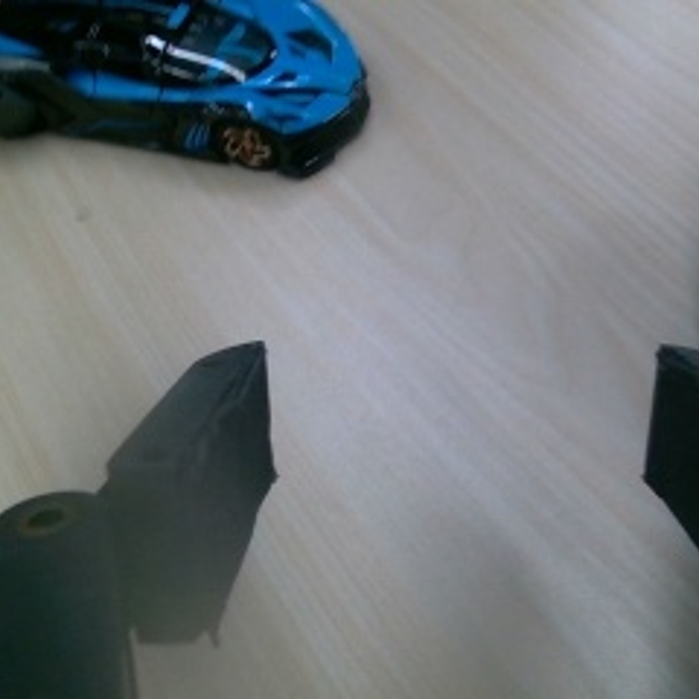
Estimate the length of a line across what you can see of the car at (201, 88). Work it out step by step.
Real span ≈ 12.2 cm
Edges: (13, 88), (365, 88)
Apparent span = 365 − 13 = 352 px
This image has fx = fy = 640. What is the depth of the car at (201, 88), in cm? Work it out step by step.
Depth = focal length × real span / apparent span = 640 × 12.2 / 352 = 22.2 cm
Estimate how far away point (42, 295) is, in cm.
19.9
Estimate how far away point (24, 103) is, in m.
0.216
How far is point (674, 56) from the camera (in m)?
0.251
